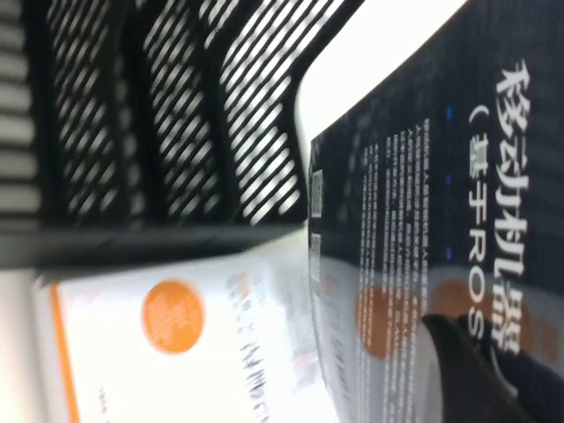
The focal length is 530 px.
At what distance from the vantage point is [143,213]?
1.451 feet

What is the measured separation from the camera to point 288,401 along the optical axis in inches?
16.44

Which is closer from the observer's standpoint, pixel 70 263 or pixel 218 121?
pixel 70 263

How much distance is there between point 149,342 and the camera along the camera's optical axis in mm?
353

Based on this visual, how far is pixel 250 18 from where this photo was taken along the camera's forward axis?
46.5 centimetres

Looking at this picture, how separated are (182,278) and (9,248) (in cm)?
12.0

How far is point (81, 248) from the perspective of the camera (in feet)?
1.101

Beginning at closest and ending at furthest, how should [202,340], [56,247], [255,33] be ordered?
[56,247], [202,340], [255,33]

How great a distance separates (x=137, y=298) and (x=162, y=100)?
0.206 metres

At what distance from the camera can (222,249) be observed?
423mm

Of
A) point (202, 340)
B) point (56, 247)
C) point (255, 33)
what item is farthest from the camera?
point (255, 33)

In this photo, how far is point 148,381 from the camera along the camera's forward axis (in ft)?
1.131

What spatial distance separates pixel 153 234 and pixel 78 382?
0.325 feet

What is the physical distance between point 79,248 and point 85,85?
0.512 ft

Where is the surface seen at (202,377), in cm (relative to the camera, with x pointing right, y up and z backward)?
(-5.7, -11.5, -37.1)

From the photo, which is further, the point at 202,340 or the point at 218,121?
the point at 218,121

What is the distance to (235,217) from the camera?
45.9 centimetres

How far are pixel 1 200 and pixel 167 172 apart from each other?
0.468ft

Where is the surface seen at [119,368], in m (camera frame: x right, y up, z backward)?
(-0.103, -0.098, -0.335)

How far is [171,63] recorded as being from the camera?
490 mm

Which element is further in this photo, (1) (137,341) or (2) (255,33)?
(2) (255,33)

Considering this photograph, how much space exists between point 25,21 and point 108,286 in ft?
0.767

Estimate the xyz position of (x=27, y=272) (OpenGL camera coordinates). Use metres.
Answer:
(-0.177, -0.041, -0.368)
